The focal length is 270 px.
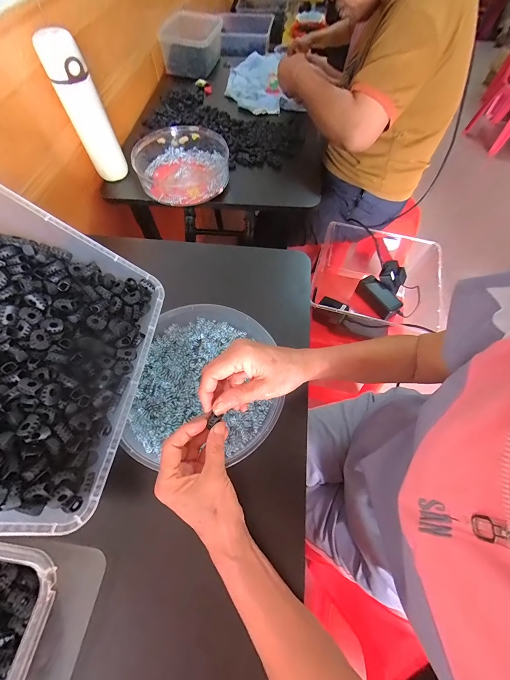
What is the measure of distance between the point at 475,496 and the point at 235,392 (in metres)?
0.217

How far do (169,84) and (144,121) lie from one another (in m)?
0.231

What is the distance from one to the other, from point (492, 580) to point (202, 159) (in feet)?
2.619

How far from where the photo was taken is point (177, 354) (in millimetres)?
411

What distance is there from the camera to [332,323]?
74.9cm

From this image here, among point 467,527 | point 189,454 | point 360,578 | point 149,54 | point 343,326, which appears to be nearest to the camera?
point 467,527

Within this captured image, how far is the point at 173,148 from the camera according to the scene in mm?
637

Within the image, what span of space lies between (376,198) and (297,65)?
0.399m

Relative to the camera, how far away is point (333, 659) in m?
0.240

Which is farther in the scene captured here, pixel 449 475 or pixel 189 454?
pixel 189 454

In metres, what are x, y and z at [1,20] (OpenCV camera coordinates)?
(-0.374, -0.472, 0.403)

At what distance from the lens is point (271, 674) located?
0.230 metres

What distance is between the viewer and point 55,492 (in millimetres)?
258

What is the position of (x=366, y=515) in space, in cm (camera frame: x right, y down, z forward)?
(15.7, 24.7, 38.4)

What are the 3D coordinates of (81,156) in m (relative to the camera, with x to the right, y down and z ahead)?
(-0.377, -0.398, 0.591)

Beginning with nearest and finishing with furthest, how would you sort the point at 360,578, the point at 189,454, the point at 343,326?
the point at 189,454 → the point at 360,578 → the point at 343,326

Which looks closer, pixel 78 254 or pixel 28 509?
pixel 28 509

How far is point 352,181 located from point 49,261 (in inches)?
32.13

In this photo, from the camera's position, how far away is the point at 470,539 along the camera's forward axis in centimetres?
21.5

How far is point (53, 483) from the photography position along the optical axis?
0.260 metres

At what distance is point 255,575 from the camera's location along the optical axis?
0.246 metres

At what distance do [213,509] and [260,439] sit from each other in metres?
0.104

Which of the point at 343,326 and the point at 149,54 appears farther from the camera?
the point at 149,54
